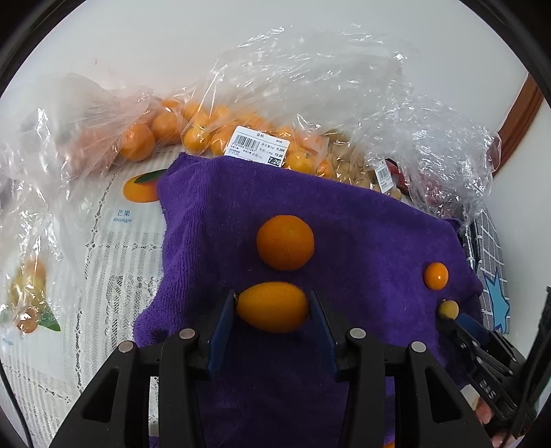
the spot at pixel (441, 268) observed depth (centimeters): 17.8
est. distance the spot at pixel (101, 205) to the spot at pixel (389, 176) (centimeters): 31.4
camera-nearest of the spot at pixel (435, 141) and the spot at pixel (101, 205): spot at pixel (101, 205)
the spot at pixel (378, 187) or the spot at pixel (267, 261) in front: spot at pixel (267, 261)
